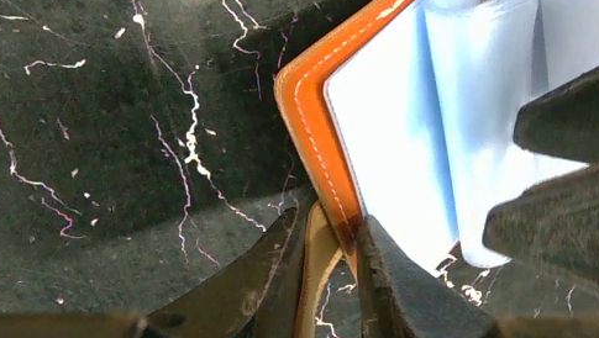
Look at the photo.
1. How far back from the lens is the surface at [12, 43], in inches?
4.9 inches
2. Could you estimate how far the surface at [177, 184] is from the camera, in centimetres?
15.6 centimetres
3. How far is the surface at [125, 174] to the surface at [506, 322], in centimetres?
13.1 centimetres
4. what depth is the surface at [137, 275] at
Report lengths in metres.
0.168 metres
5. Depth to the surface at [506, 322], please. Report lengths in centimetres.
3.3 centimetres
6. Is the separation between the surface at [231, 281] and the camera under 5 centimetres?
no
